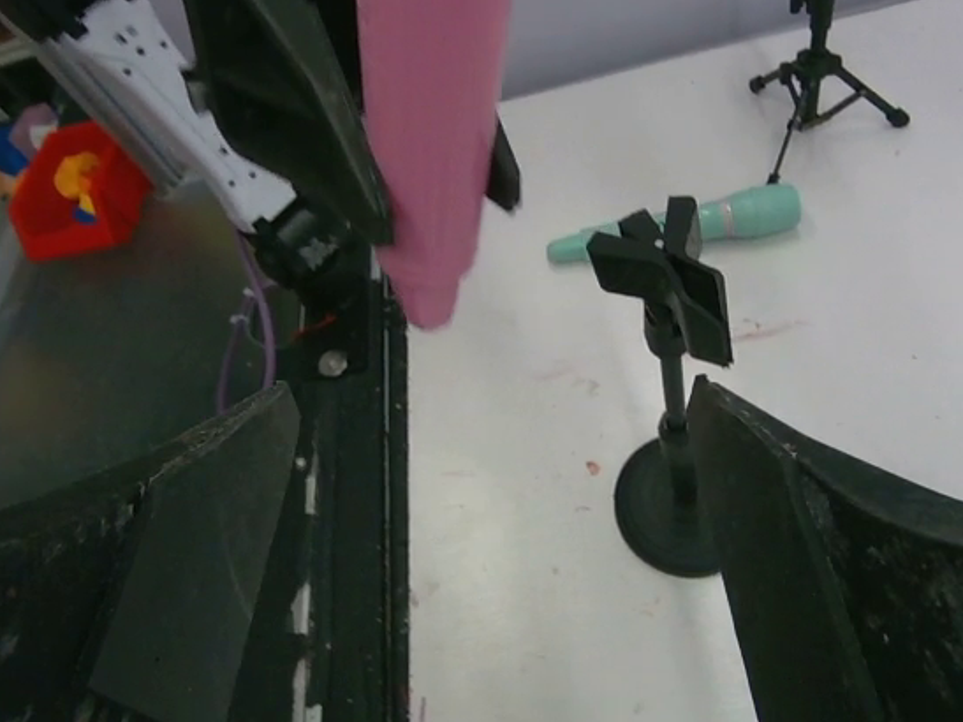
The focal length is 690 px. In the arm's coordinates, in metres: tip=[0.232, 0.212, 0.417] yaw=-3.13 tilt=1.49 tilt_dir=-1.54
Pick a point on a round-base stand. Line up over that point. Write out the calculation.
Round-base stand: at (666, 536)
Spot straight below the gripper: (638, 667)
Error right in the image ≈ 0.030 m
Error up in the image ≈ 0.085 m
Image right, in the arm's axes = (cos(yaw), sin(yaw)) = (cos(-3.13), sin(-3.13)) = (-1.000, -0.012)
Image up, in the arm's axes = (-sin(yaw), cos(yaw)) = (0.012, -1.000)
Move = error right · image right + error up · image up = 0.030 · (-1.000, -0.012) + 0.085 · (0.012, -1.000) = (-0.029, -0.085) m
Target = tip + move = (0.232, 0.212) + (-0.029, -0.085) = (0.203, 0.127) m
Length of the move = √((-0.029)² + (-0.085)²) = 0.090 m
Lined up to begin with (within 0.02 m)? 0.090 ≥ 0.02, so no
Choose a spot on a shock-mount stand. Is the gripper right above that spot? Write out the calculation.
Shock-mount stand: at (650, 263)
Spot straight below the gripper: (638, 667)
Error right in the image ≈ 0.039 m
Error up in the image ≈ 0.103 m
Image right, in the arm's axes = (cos(yaw), sin(yaw)) = (cos(-3.13), sin(-3.13)) = (-1.000, -0.012)
Image up, in the arm's axes = (-sin(yaw), cos(yaw)) = (0.012, -1.000)
Move = error right · image right + error up · image up = 0.039 · (-1.000, -0.012) + 0.103 · (0.012, -1.000) = (-0.038, -0.103) m
Target = tip + move = (0.232, 0.212) + (-0.038, -0.103) = (0.194, 0.109) m
Length of the move = √((-0.038)² + (-0.103)²) = 0.110 m
Lined up (within 0.02 m)? 0.110 ≥ 0.02, so no
